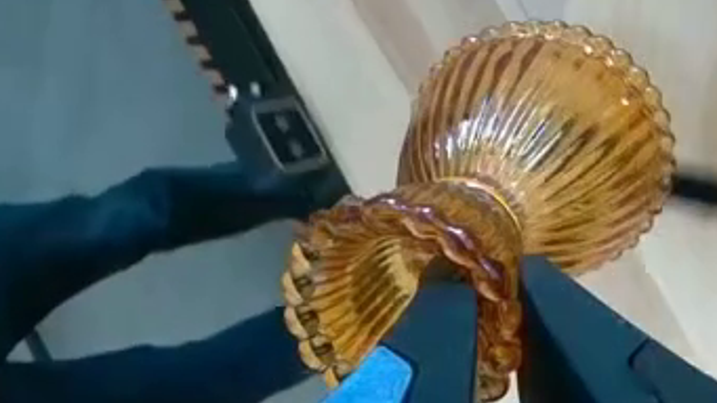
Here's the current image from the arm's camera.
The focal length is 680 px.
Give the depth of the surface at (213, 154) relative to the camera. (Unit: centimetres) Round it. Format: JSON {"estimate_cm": 159}
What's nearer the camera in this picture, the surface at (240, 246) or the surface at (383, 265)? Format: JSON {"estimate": "surface at (383, 265)"}
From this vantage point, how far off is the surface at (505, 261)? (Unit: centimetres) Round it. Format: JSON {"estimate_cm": 10}
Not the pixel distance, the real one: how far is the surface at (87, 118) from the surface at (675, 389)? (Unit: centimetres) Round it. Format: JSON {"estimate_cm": 187}
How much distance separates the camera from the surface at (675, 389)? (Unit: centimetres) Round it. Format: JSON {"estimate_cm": 6}
